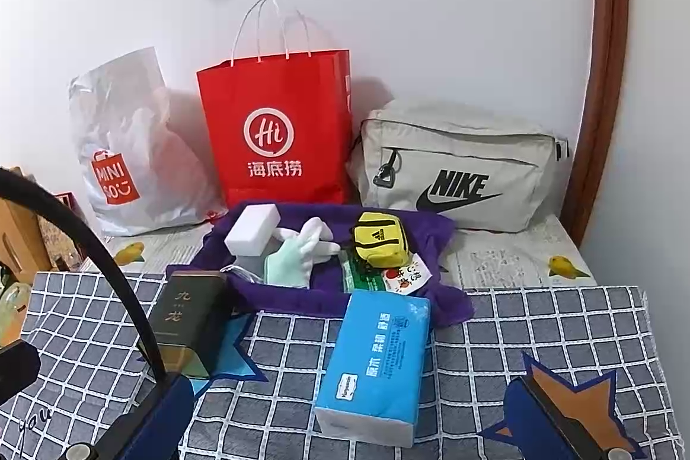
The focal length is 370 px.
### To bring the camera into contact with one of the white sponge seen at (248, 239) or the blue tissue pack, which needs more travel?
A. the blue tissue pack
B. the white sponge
B. the white sponge

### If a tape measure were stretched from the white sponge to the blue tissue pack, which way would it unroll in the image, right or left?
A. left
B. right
B. right

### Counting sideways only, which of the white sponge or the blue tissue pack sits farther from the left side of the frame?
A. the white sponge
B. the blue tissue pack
B. the blue tissue pack

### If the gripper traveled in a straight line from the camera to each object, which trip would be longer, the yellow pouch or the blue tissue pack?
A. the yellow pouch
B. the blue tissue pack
A. the yellow pouch

